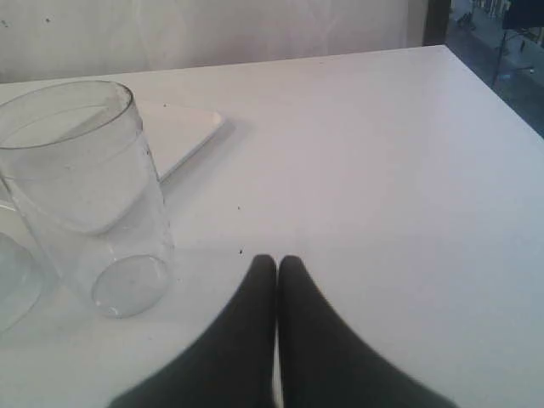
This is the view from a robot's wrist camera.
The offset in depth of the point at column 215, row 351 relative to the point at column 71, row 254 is -18.1cm.
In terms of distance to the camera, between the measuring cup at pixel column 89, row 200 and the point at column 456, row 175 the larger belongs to the point at column 456, row 175.
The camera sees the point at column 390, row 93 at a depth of 56.7cm.
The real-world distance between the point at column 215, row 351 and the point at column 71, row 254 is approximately 21.2cm.
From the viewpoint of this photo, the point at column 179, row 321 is 29.7cm away.
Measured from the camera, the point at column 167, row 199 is 41.7cm away.
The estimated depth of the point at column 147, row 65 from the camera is 73.2cm.
